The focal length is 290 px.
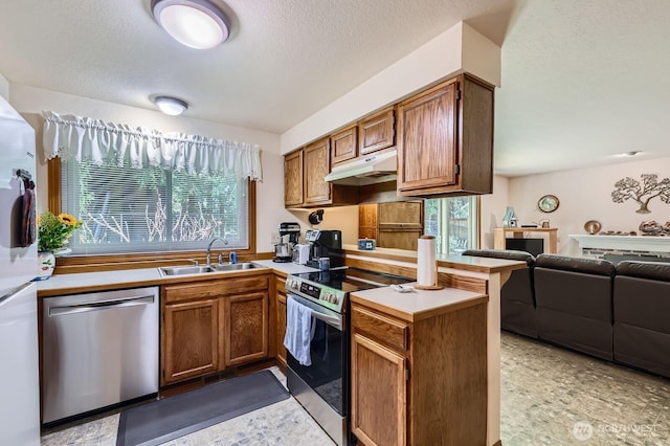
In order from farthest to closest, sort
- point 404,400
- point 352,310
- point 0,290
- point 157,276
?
point 157,276, point 352,310, point 404,400, point 0,290

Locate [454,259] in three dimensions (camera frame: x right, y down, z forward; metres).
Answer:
(0.81, 0.24, 1.98)

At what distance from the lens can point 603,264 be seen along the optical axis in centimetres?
262

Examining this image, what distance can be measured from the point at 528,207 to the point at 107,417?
7695 millimetres

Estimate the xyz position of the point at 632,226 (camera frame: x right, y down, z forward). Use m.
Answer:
(5.38, 0.07, 5.27)

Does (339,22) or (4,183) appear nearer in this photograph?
(4,183)

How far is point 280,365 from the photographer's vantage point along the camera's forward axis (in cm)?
267

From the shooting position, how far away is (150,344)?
7.16ft

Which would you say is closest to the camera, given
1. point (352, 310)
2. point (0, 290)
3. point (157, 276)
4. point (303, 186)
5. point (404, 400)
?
point (0, 290)

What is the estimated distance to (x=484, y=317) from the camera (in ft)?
5.49

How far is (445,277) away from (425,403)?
754 millimetres

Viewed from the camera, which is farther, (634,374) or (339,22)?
(634,374)

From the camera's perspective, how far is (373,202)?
282cm

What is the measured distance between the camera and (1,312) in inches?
41.3

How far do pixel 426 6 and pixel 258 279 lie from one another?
2318 mm

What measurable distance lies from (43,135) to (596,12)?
3768 mm

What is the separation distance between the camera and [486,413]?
167 cm

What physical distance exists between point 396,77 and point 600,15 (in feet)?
3.52

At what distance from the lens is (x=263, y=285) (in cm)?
271

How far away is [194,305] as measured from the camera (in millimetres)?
2354

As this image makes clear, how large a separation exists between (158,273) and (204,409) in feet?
3.71

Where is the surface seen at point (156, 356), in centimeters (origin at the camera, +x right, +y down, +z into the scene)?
(-135, 101, 221)
